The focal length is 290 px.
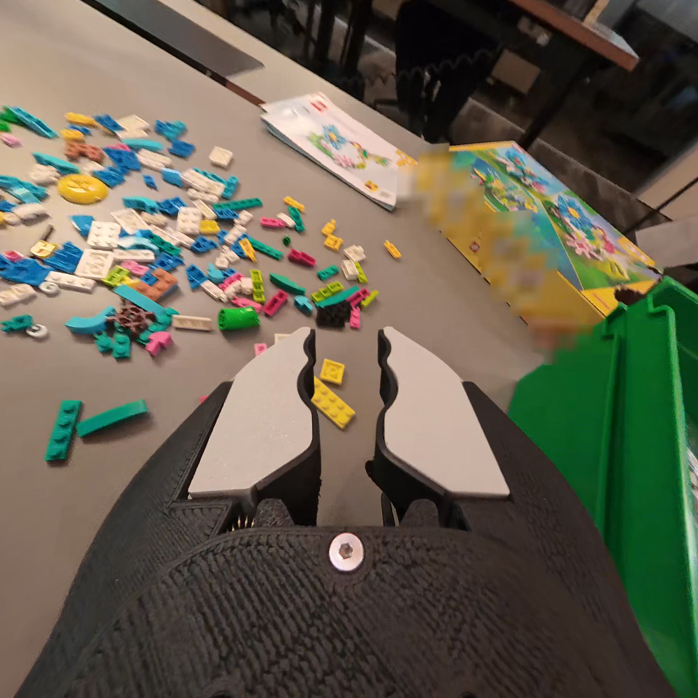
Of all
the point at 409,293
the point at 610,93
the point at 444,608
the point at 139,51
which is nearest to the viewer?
the point at 444,608

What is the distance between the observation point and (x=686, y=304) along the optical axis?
0.184m

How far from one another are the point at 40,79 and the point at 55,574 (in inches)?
17.06

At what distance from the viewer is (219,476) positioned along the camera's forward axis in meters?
0.065

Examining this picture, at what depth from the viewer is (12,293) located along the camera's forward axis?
185 mm

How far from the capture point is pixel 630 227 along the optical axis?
237.2 centimetres

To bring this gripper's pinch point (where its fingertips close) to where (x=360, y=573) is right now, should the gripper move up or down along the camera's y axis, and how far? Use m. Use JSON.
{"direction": "down", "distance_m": 0.046}

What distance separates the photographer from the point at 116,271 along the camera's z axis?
8.33 inches

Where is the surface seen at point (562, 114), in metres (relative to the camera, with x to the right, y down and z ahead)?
(2.045, -2.247, 2.803)

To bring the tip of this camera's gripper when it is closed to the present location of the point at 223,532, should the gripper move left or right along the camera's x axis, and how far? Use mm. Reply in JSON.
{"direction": "left", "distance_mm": 24}

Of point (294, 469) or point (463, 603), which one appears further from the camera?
point (294, 469)

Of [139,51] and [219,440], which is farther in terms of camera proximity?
[139,51]

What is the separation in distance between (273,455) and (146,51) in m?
0.549

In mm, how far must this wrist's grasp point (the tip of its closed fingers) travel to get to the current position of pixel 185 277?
162

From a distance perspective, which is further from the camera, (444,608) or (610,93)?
(610,93)

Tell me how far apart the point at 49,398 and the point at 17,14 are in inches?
18.68

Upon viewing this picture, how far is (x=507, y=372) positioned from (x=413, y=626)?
0.925 feet

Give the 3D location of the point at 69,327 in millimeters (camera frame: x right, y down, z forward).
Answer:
(-173, -14, 181)

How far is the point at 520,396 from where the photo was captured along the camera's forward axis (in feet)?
0.829

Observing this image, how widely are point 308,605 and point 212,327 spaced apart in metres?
0.205

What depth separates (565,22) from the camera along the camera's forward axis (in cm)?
97.8

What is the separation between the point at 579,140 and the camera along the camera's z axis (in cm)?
286.5

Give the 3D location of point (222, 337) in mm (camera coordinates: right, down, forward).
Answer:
(-93, -8, 215)

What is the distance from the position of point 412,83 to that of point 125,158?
5.043 feet

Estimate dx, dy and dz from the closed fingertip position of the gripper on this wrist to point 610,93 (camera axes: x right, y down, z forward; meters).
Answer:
(2.283, -2.216, 2.410)

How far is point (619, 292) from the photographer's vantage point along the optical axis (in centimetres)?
28.9

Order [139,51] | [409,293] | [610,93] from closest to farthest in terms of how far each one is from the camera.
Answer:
[409,293] < [139,51] < [610,93]
